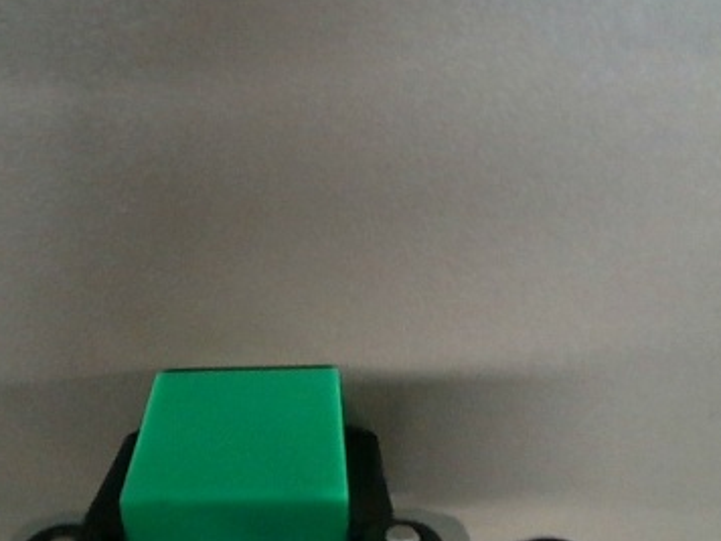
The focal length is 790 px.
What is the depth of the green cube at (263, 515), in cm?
12.0
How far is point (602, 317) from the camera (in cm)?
14.0
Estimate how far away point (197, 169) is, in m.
0.130
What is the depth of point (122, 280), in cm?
13.8
